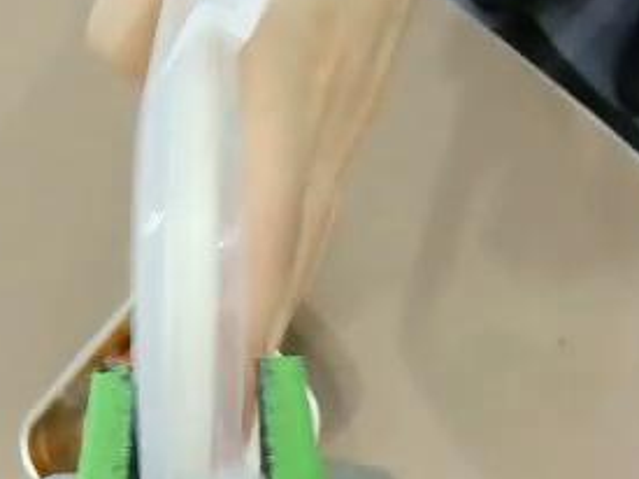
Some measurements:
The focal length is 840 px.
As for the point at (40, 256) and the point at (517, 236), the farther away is the point at (40, 256).
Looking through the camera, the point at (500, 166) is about 436 mm away.
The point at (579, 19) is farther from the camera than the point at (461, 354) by 755 mm.
